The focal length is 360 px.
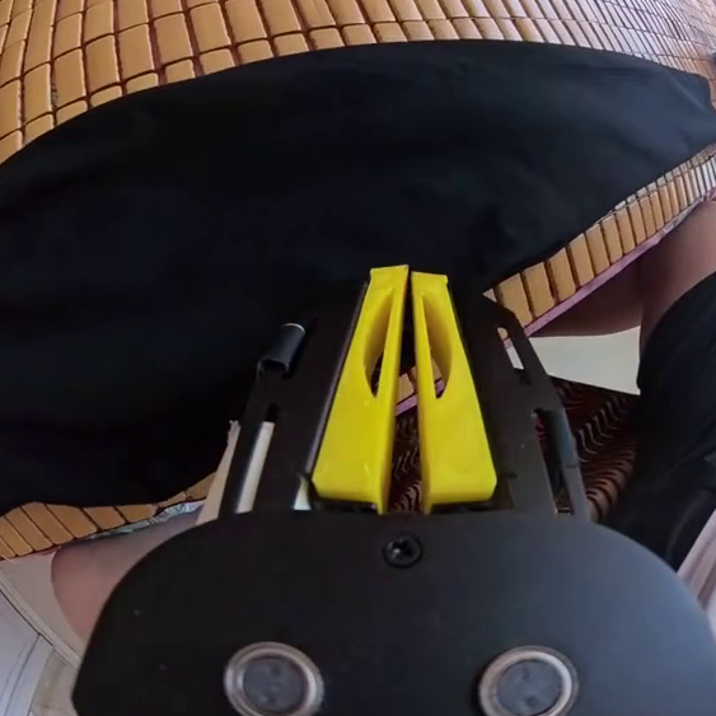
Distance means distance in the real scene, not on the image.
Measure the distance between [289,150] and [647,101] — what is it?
0.40m

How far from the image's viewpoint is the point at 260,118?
0.17 meters

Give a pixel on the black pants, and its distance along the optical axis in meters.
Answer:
[223, 243], 0.174 meters

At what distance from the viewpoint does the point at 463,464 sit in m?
0.07

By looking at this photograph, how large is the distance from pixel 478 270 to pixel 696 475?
26.3cm

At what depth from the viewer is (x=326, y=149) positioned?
0.18 m

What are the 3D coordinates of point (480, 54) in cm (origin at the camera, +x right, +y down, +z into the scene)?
(8.7, -22.6, 19.3)

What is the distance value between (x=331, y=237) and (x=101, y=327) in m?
0.13

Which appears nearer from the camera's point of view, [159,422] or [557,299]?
[159,422]

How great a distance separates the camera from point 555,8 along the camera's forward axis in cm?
20.5

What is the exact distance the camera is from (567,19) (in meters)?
0.21

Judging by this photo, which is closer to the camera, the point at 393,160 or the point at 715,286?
the point at 393,160

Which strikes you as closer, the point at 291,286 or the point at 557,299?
the point at 291,286

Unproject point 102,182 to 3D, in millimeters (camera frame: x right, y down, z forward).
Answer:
(-143, -83, 153)

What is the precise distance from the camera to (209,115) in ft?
0.52

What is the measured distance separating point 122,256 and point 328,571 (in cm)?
18.1

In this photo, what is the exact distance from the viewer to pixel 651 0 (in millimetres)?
240

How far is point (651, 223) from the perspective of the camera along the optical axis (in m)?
0.26
